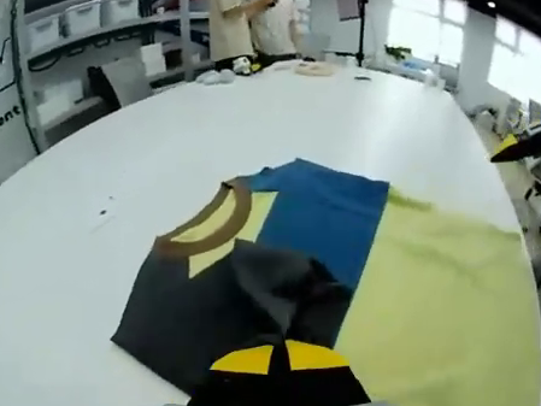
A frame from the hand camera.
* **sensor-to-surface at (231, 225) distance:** 28 cm.
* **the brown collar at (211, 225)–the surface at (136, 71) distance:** 189 cm.
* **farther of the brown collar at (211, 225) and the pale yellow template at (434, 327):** The brown collar.
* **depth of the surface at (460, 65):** 350 cm.
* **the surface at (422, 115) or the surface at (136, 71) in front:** The surface at (422, 115).
